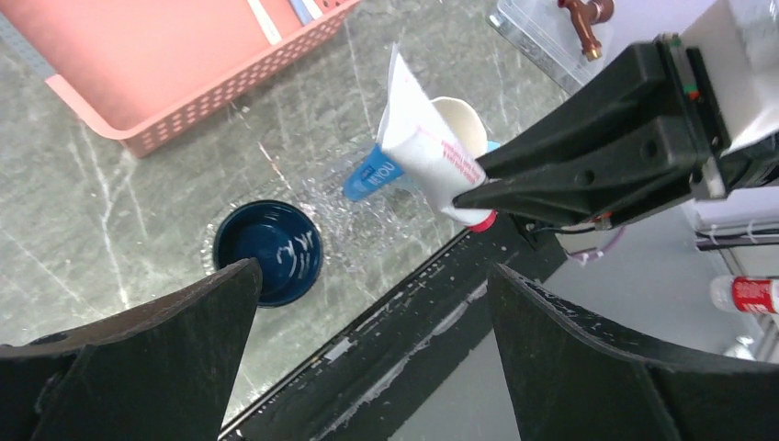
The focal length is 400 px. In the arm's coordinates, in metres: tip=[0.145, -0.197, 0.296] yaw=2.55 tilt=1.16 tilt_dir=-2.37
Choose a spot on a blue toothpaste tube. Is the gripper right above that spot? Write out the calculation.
Blue toothpaste tube: at (379, 170)
Going straight down, the gripper lands at: (262, 295)
Error right in the picture ≈ 0.079 m
Error up in the picture ≈ 0.111 m
Picture right, in the arm's axes = (cos(yaw), sin(yaw)) = (cos(2.55), sin(2.55)) = (-0.830, 0.558)
Picture up, in the arm's axes = (-sin(yaw), cos(yaw)) = (-0.558, -0.830)
Move = error right * picture right + error up * picture up = 0.079 * (-0.830, 0.558) + 0.111 * (-0.558, -0.830) = (-0.128, -0.048) m
Target = tip + move = (0.145, -0.197) + (-0.128, -0.048) = (0.017, -0.245) m
Distance to move = sqrt((-0.128)^2 + (-0.048)^2) = 0.137 m
Lined up (within 0.02 m)? 0.137 >= 0.02, so no
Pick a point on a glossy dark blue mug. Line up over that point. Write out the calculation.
Glossy dark blue mug: at (266, 231)
Going straight down, the gripper lands at: (262, 295)
Error right in the picture ≈ -0.004 m
Error up in the picture ≈ 0.063 m
Picture right, in the arm's axes = (cos(yaw), sin(yaw)) = (cos(2.55), sin(2.55)) = (-0.830, 0.558)
Picture up, in the arm's axes = (-sin(yaw), cos(yaw)) = (-0.558, -0.830)
Move = error right * picture right + error up * picture up = -0.004 * (-0.830, 0.558) + 0.063 * (-0.558, -0.830) = (-0.032, -0.055) m
Target = tip + move = (0.145, -0.197) + (-0.032, -0.055) = (0.113, -0.252) m
Distance to move = sqrt((-0.032)^2 + (-0.055)^2) = 0.064 m
Already lined up (within 0.02 m)? 0.064 >= 0.02, so no
